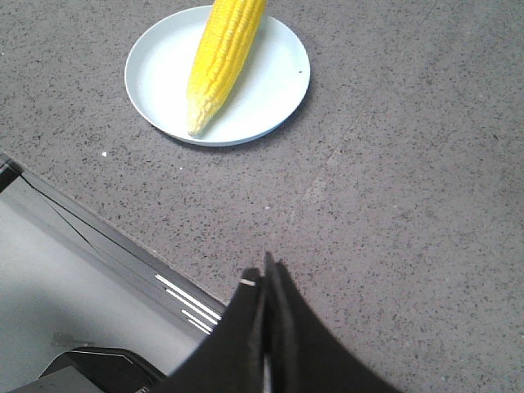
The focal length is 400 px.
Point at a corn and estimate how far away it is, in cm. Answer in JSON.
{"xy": [230, 32], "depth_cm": 37.9}
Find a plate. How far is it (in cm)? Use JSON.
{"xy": [272, 83], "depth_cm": 41.7}
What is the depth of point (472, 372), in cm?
29.4
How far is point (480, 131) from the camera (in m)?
0.398
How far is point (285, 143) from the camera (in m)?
0.386
